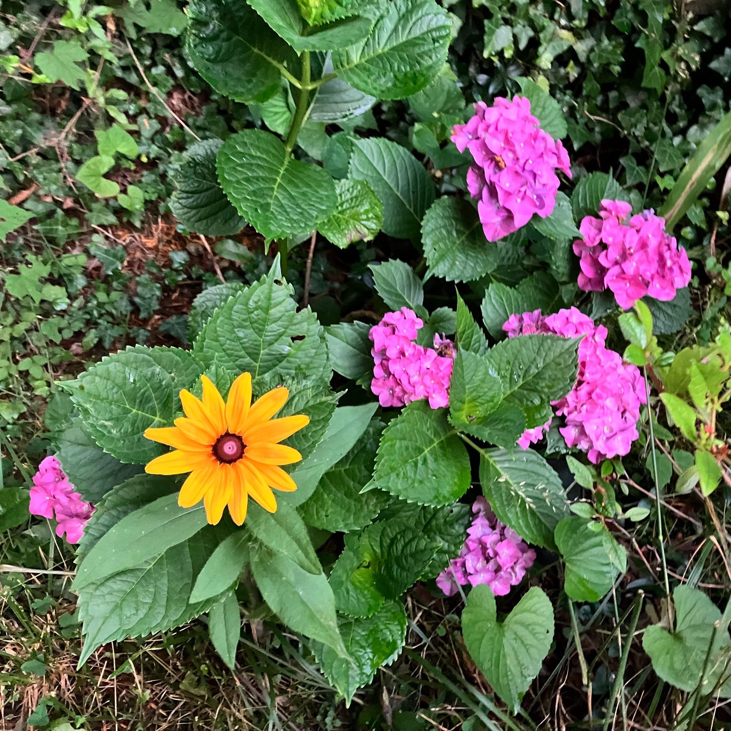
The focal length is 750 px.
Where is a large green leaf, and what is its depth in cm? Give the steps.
Pixel: (139, 538)
Endpoints: (74, 580), (201, 504)
Size in pixels = √((201 - 74)² + (580 - 504)²) = 148 px
Real size ≈ 8.9 cm
Distance from the camera = focal length · real size / size in pixels = 750 · 8.9 / 148 = 45.1 cm
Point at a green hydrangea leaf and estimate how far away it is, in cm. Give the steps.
Pixel: (133, 397)
Endpoints: (93, 438), (185, 351)
Size in pixels = √((185 - 93)² + (438 - 351)²) = 127 px
Real size ≈ 8.0 cm
Distance from the camera = focal length · real size / size in pixels = 750 · 8.0 / 127 = 47.2 cm
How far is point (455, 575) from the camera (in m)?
0.624
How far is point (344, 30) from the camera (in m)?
0.482
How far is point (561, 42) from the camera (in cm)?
68.9
